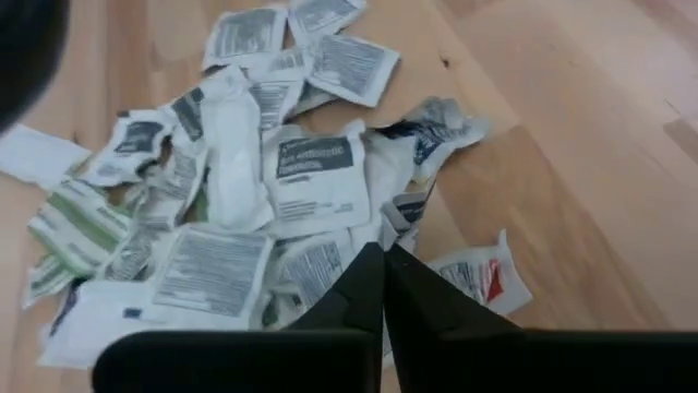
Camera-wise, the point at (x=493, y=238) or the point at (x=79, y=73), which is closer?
the point at (x=493, y=238)
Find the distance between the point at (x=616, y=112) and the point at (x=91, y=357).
237 millimetres
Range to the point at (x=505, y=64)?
173 millimetres
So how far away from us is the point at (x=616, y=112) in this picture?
149 millimetres
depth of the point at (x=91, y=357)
136 millimetres
